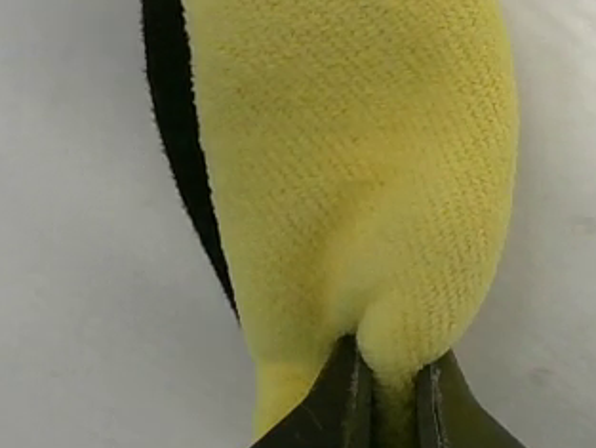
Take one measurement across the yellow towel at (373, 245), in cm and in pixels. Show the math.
Physical size ≈ 4.8 cm
Edge pixels: (228, 265), (506, 228)
Size in the image = √((506 − 228)² + (265 − 228)²) = 280 px
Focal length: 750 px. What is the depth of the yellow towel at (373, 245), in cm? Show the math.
Distance from the camera = focal length × physical size ÷ size in the image = 750 × 4.8 ÷ 280 = 12.9 cm
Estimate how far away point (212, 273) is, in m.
0.17
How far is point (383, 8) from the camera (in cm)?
11.6
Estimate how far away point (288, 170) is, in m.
0.12
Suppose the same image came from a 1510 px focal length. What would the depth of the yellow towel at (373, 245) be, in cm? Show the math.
Distance from the camera = focal length × physical size ÷ size in the image = 1510 × 4.8 ÷ 280 = 25.9 cm
